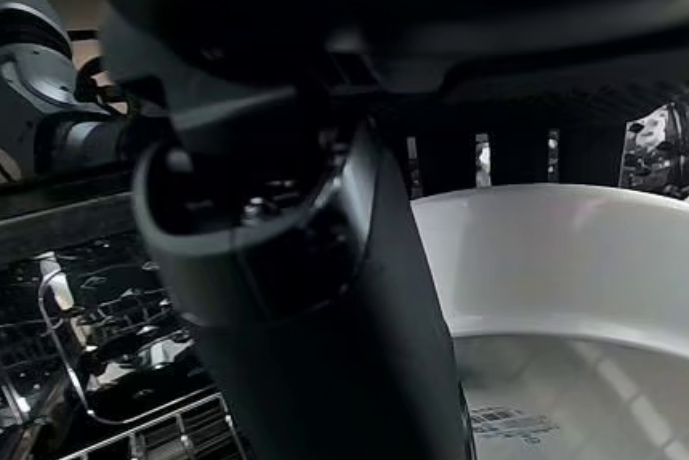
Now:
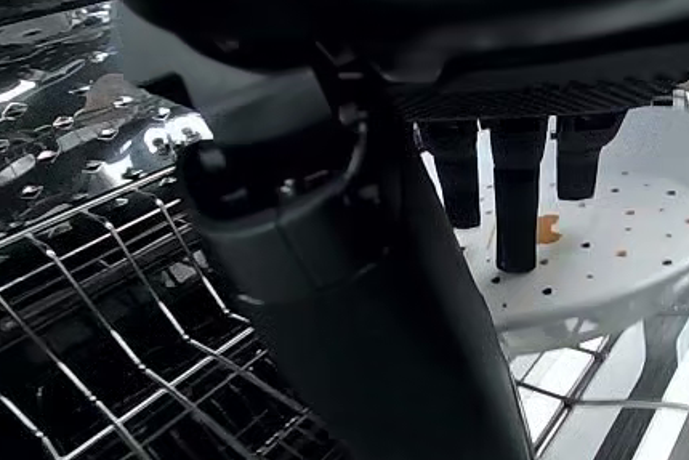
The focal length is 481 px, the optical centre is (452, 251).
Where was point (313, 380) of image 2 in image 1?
on the gripper
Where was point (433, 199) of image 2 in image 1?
on the gripper
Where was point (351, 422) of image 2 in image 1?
on the gripper
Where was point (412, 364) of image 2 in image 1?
on the gripper
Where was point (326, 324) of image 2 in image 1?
on the gripper
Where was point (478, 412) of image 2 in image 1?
on the gripper
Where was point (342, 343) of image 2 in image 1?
on the gripper
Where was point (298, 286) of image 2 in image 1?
on the gripper
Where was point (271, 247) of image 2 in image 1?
on the gripper
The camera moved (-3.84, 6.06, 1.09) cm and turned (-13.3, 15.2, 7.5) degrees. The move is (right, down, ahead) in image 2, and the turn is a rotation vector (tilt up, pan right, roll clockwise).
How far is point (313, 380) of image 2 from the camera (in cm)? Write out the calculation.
Same point in image 1: it moves with the camera, so can't triangulate
Depth ~ 7.9 cm
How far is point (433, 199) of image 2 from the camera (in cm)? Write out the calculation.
Same point in image 1: it moves with the camera, so can't triangulate
Depth ~ 7.7 cm
